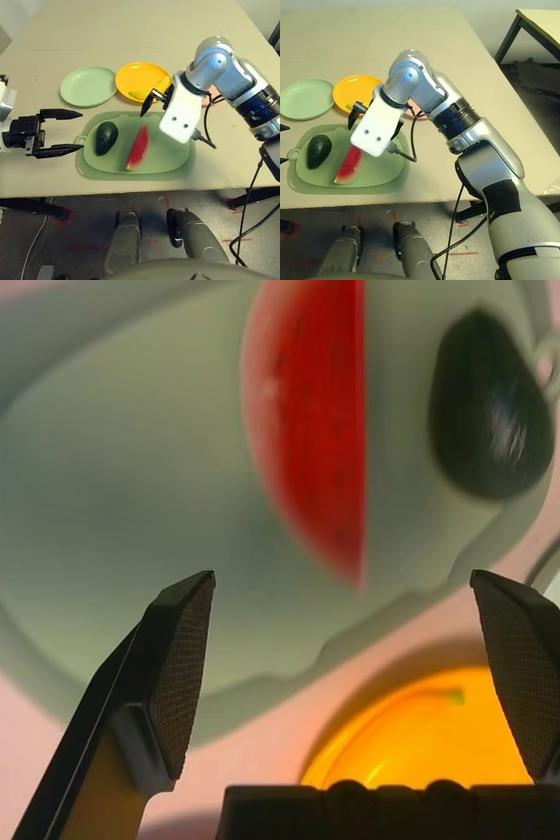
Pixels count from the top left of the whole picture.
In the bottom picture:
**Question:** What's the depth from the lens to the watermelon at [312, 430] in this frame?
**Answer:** 212 mm

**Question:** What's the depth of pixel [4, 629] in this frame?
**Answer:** 196 mm

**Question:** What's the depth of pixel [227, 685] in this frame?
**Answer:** 240 mm

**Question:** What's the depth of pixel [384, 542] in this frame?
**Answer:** 244 mm

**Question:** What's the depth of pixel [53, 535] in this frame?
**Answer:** 190 mm

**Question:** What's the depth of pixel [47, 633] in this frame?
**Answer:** 202 mm

